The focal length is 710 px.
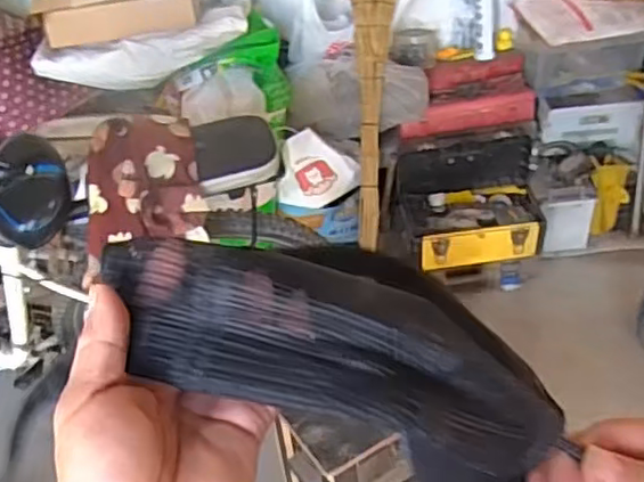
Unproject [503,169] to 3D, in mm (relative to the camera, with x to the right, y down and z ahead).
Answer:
(500, -198, 1982)

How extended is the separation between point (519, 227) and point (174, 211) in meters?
1.07

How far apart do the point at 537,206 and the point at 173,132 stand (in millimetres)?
1146

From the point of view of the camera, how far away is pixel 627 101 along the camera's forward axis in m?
1.98

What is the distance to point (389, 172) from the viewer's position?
6.388 ft

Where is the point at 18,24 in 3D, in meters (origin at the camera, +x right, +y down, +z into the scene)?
(-0.708, -0.505, 1.639)

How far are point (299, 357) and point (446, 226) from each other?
161.7 cm

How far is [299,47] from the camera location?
183.6 centimetres

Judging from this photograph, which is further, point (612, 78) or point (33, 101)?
point (612, 78)

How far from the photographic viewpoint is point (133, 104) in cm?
173.4

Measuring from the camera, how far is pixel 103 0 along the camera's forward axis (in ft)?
5.24

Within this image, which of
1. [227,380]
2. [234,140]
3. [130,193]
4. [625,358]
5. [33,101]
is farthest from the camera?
[625,358]

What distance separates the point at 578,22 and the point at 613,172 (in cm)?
43.5

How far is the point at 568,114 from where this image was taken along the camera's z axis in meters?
2.04

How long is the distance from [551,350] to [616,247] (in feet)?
1.44

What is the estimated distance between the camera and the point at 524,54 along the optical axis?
6.556 ft

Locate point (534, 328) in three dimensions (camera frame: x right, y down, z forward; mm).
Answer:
(568, 236, 1923)

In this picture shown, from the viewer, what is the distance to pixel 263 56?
1.73m

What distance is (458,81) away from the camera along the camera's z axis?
2027 millimetres

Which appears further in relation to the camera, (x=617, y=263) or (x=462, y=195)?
(x=617, y=263)

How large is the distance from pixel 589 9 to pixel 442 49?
1.290 feet

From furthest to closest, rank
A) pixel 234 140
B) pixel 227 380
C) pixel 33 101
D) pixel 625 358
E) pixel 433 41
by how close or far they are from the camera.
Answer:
pixel 433 41
pixel 625 358
pixel 33 101
pixel 234 140
pixel 227 380

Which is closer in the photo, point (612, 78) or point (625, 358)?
point (625, 358)
